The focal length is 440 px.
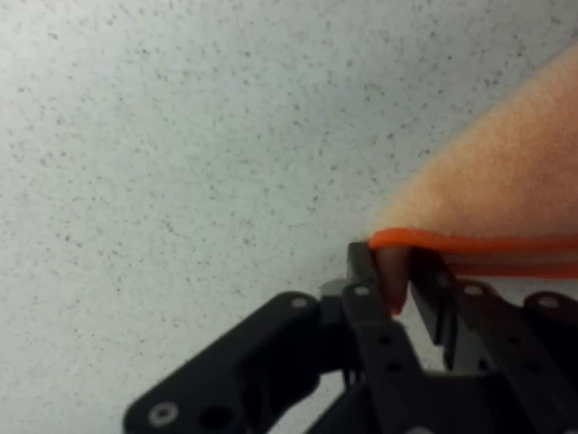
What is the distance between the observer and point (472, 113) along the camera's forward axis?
14.7 centimetres

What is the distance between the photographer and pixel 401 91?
0.15 m

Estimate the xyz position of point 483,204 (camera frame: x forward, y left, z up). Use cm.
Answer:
(15.1, -6.8, 0.4)

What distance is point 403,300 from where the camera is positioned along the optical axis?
16.2cm

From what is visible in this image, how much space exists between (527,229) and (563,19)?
2.69 inches

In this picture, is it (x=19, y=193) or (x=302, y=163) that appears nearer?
(x=302, y=163)

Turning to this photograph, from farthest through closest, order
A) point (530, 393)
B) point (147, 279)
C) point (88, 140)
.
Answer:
point (147, 279)
point (88, 140)
point (530, 393)

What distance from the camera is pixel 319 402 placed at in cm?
23.1

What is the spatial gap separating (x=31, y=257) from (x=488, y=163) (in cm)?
20.2

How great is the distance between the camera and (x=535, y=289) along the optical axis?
171mm

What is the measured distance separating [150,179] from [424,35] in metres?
0.12

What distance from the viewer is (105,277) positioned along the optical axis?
21.1 centimetres

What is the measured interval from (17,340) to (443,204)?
9.09 inches

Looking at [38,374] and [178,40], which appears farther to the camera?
[38,374]

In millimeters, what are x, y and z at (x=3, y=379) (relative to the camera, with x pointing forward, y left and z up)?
(263, 166, -94)

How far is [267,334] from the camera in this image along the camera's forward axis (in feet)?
0.35

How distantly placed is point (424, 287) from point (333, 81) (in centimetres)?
7.7

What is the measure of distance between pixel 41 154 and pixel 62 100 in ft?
0.09

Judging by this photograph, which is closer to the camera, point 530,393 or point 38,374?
point 530,393

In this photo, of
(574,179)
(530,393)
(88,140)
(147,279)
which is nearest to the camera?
(530,393)

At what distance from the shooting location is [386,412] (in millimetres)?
74

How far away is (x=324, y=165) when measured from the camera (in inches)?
6.52

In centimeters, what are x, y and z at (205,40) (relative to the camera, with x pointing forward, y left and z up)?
(15.0, 2.8, 6.0)
